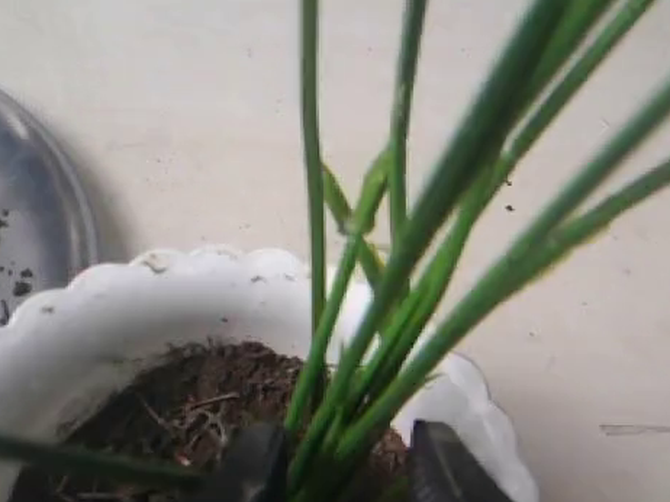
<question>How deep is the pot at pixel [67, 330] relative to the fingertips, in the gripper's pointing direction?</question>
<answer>I'd say 38 mm.</answer>
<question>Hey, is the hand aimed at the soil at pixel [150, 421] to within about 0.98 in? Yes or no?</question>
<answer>No</answer>
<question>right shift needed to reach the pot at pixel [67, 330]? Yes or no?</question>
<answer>No</answer>
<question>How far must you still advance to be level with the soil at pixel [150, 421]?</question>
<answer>43 mm.</answer>
